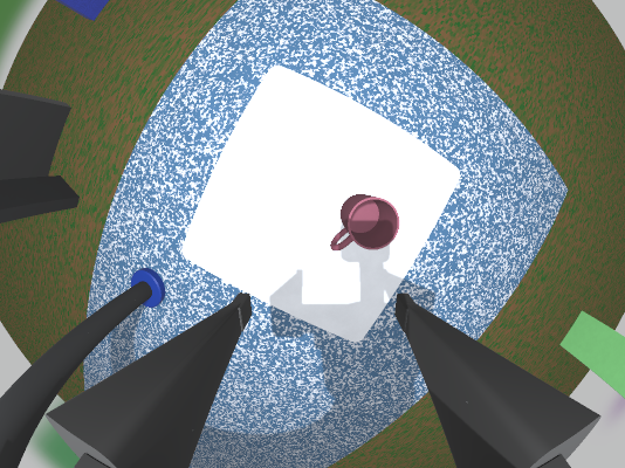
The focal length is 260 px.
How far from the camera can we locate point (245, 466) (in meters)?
0.634

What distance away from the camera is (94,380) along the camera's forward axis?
58.3cm

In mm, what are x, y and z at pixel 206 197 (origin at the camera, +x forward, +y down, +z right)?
(454, -70, -201)

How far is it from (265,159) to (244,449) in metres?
0.867

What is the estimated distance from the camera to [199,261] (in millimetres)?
479

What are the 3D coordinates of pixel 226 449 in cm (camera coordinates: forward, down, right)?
(61.2, 72.5, -30.1)

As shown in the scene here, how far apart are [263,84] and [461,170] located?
1.358 ft

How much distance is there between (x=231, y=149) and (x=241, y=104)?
8.7 centimetres

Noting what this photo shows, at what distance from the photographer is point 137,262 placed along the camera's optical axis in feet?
1.591

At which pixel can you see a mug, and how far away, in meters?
(366, 222), 0.455 meters

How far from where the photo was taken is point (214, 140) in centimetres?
43.5

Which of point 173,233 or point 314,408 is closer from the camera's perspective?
point 173,233

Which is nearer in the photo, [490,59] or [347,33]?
[347,33]

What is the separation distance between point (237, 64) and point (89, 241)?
6.224 ft

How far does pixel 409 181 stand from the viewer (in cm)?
44.3

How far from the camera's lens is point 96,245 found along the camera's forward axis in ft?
4.699

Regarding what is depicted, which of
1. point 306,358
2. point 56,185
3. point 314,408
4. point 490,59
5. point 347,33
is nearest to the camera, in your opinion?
point 347,33

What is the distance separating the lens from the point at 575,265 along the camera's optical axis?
1.401 metres
